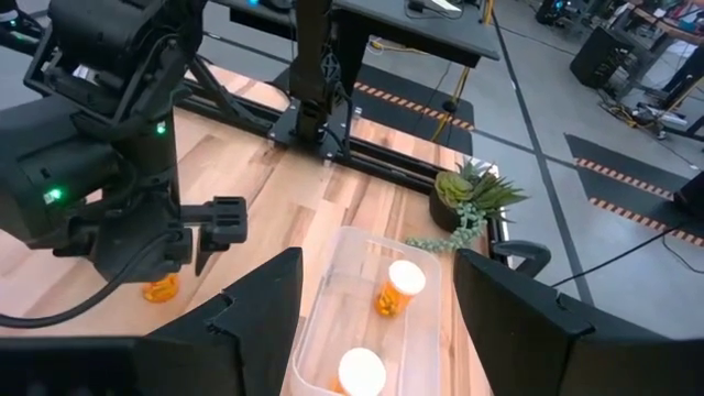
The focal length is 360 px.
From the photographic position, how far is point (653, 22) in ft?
11.28

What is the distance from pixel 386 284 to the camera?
438 millimetres

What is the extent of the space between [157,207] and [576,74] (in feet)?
16.52

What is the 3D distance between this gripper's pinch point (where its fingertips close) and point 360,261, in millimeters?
410

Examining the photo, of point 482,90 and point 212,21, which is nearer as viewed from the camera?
point 212,21

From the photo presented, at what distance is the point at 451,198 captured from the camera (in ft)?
1.86

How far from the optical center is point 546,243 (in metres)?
1.97

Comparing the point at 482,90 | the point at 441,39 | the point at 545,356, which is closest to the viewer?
the point at 545,356

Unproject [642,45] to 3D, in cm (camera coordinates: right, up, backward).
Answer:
(303.9, 159.8, -365.2)

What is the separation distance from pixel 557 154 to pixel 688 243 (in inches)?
38.86

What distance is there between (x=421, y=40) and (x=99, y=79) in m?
0.83

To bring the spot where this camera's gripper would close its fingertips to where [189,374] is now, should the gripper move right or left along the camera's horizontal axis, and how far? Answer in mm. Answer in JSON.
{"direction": "left", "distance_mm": 30}

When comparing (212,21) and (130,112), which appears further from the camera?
(212,21)

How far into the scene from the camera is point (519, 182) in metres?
2.34

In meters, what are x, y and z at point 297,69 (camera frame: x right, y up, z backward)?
(-0.078, 0.199, -0.542)

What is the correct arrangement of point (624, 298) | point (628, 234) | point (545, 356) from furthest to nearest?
point (628, 234), point (624, 298), point (545, 356)

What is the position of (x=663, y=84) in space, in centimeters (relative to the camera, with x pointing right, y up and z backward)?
(333.9, 123.2, -374.7)

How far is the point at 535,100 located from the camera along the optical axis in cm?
342.4

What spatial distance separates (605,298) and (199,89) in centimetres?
206.8

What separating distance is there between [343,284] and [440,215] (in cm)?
20.8

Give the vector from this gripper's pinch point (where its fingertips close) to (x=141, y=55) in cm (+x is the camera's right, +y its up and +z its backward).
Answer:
(-14.1, 11.0, -11.4)

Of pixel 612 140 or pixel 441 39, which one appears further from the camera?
pixel 612 140

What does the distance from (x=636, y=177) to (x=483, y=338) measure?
355.0cm

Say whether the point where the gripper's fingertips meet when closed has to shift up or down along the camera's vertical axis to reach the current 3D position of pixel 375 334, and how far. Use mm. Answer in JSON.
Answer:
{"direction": "down", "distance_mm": 148}

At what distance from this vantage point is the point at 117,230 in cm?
27.1

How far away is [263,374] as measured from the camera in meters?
0.07

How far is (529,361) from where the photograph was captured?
0.232 ft
